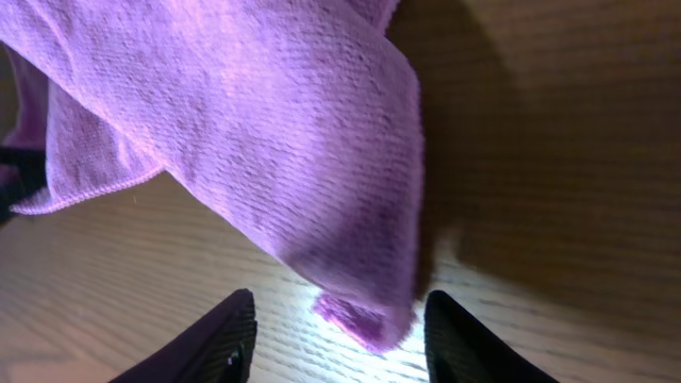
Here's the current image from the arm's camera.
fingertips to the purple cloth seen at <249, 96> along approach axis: 5 cm
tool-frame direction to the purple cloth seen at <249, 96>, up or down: up
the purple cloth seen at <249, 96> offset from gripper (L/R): left 3 cm
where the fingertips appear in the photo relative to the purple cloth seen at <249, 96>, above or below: below
